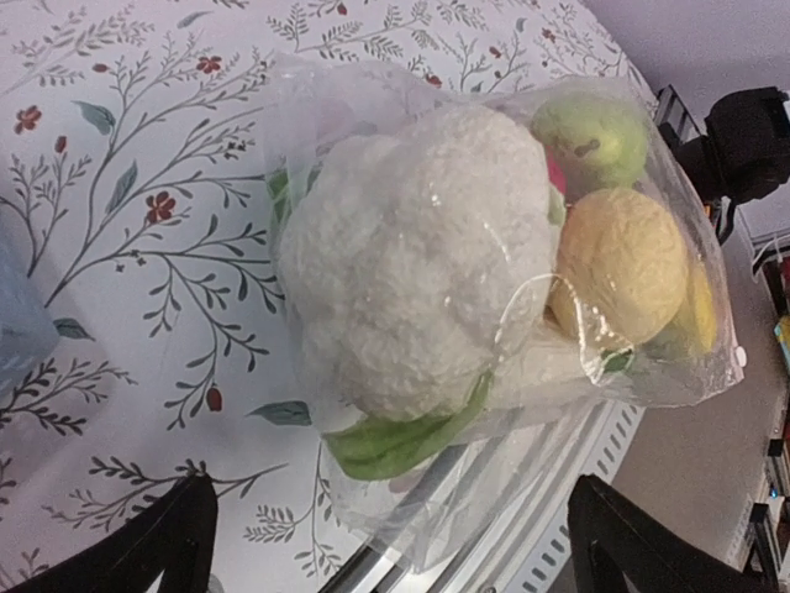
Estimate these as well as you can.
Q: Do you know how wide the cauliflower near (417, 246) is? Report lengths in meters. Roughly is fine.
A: Roughly 0.08 meters.
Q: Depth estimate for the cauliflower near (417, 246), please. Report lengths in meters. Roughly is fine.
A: Roughly 0.11 meters.
